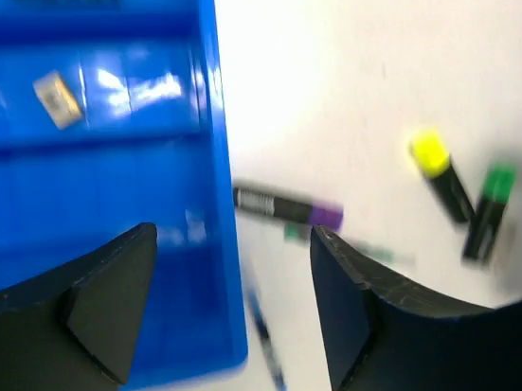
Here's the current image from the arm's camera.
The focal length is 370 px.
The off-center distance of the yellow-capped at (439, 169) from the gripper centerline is 7.5 inches right.
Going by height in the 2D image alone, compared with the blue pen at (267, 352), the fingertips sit higher.
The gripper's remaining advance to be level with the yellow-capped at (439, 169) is 6.3 inches.
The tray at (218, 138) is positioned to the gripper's left.
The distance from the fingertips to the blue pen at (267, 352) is 9.6 inches.
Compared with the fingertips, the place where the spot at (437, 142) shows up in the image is higher.
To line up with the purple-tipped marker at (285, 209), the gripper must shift right.
